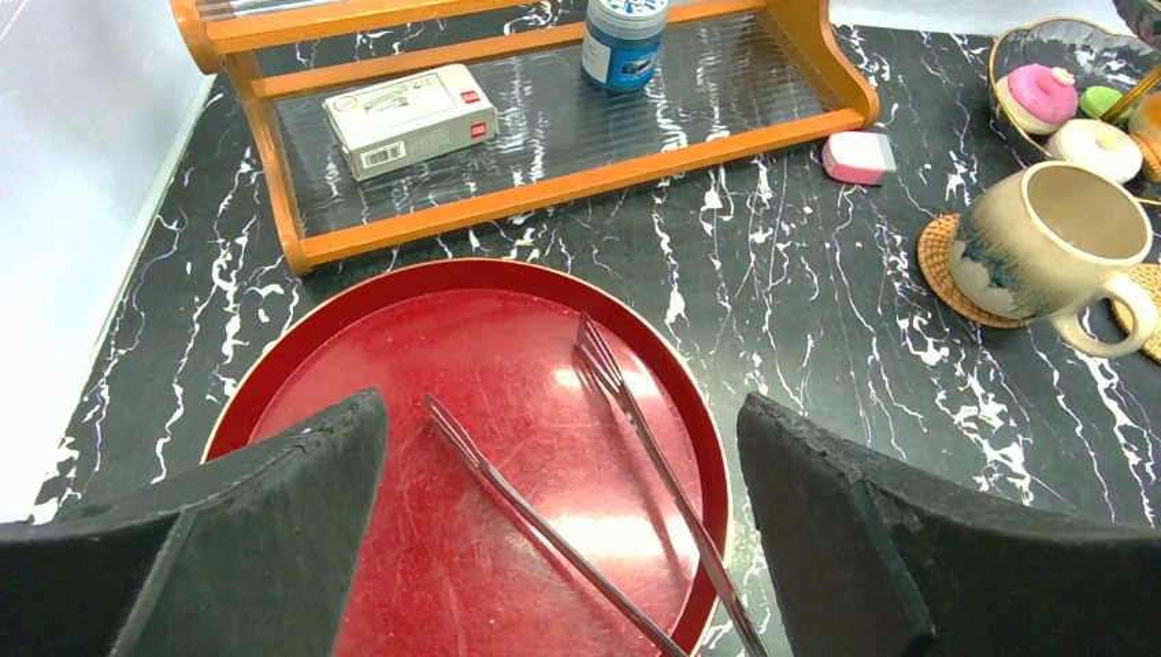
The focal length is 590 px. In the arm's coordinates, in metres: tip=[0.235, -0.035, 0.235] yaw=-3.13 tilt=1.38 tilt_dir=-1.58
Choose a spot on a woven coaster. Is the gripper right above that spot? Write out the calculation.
Woven coaster: pixel (933, 247)
Spot straight below the gripper: (529, 546)
Offset right in the image ≈ 0.316 m
Offset up in the image ≈ 0.230 m
Image right, in the arm's axes = (cos(yaw), sin(yaw)) = (cos(-3.13), sin(-3.13)) = (-1.000, -0.012)
Image up, in the arm's axes = (-sin(yaw), cos(yaw)) = (0.012, -1.000)
Move = offset right × image right + offset up × image up = 0.316 × (-1.000, -0.012) + 0.230 × (0.012, -1.000) = (-0.313, -0.234) m
New position = tip + move = (0.235, -0.035) + (-0.313, -0.234) = (-0.078, -0.269) m
Length of the move = √((-0.313)² + (-0.234)²) = 0.391 m
Lined up (within 0.02 m)? 0.391 ≥ 0.02, so no
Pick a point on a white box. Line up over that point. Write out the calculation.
White box: pixel (404, 119)
Spot straight below the gripper: (529, 546)
Offset right in the image ≈ -0.100 m
Offset up in the image ≈ 0.281 m
Image right, in the arm's axes = (cos(yaw), sin(yaw)) = (cos(-3.13), sin(-3.13)) = (-1.000, -0.012)
Image up, in the arm's axes = (-sin(yaw), cos(yaw)) = (0.012, -1.000)
Move = offset right × image right + offset up × image up = -0.100 × (-1.000, -0.012) + 0.281 × (0.012, -1.000) = (0.103, -0.280) m
New position = tip + move = (0.235, -0.035) + (0.103, -0.280) = (0.338, -0.315) m
Length of the move = √(0.103² + (-0.280)²) = 0.298 m
Already lined up (within 0.02 m)? 0.298 ≥ 0.02, so no
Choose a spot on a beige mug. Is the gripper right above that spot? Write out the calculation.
Beige mug: pixel (1017, 245)
Spot straight below the gripper: (529, 546)
Offset right in the image ≈ 0.308 m
Offset up in the image ≈ 0.174 m
Image right, in the arm's axes = (cos(yaw), sin(yaw)) = (cos(-3.13), sin(-3.13)) = (-1.000, -0.012)
Image up, in the arm's axes = (-sin(yaw), cos(yaw)) = (0.012, -1.000)
Move = offset right × image right + offset up × image up = 0.308 × (-1.000, -0.012) + 0.174 × (0.012, -1.000) = (-0.306, -0.178) m
New position = tip + move = (0.235, -0.035) + (-0.306, -0.178) = (-0.071, -0.213) m
Length of the move = √((-0.306)² + (-0.178)²) = 0.354 m
Lined up (within 0.02 m)? 0.354 ≥ 0.02, so no
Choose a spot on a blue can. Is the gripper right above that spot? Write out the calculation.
Blue can: pixel (622, 54)
Spot straight below the gripper: (529, 546)
Offset right in the image ≈ 0.061 m
Offset up in the image ≈ 0.369 m
Image right, in the arm's axes = (cos(yaw), sin(yaw)) = (cos(-3.13), sin(-3.13)) = (-1.000, -0.012)
Image up, in the arm's axes = (-sin(yaw), cos(yaw)) = (0.012, -1.000)
Move = offset right × image right + offset up × image up = 0.061 × (-1.000, -0.012) + 0.369 × (0.012, -1.000) = (-0.057, -0.370) m
New position = tip + move = (0.235, -0.035) + (-0.057, -0.370) = (0.178, -0.405) m
Length of the move = √((-0.057)² + (-0.370)²) = 0.374 m
Lined up (within 0.02 m)? 0.374 ≥ 0.02, so no
